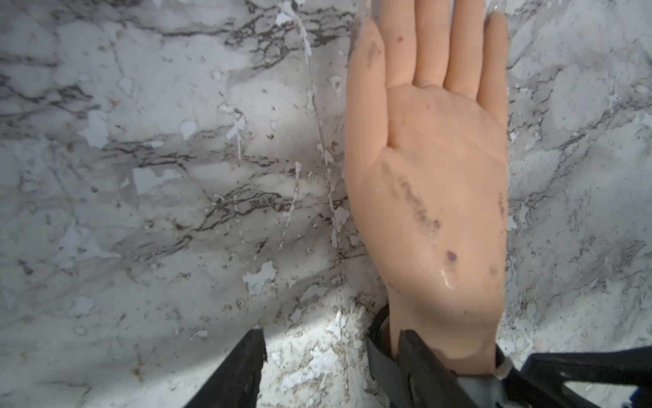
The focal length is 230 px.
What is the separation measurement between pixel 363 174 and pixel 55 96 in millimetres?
116

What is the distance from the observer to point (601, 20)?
17.6cm

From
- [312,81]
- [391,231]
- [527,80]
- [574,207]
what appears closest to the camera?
[391,231]

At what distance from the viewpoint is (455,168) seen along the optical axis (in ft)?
0.303

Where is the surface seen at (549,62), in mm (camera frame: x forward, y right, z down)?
(162, 156, -92)

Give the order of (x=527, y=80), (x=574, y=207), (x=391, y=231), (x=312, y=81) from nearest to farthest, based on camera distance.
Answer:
(x=391, y=231) → (x=312, y=81) → (x=527, y=80) → (x=574, y=207)

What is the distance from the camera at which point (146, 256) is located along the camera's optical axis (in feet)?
0.322

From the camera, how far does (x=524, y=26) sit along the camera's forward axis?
0.503 feet

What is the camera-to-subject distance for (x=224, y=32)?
10.2 cm

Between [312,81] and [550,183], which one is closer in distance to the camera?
[312,81]

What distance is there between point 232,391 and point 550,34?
0.260 m

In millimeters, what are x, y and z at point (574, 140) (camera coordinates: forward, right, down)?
(175, 188, -45)

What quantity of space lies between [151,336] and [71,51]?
0.354 ft

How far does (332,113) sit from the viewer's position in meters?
0.118

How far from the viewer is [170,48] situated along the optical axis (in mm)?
97

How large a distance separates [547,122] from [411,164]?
0.153 meters

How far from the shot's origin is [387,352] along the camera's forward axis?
0.363 feet

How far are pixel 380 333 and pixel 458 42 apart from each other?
0.455 ft

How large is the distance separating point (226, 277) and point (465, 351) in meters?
0.104

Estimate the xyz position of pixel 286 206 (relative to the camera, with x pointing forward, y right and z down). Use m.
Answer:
(0.114, -0.019, 0.001)

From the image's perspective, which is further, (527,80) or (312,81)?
(527,80)

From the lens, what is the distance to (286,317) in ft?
0.383
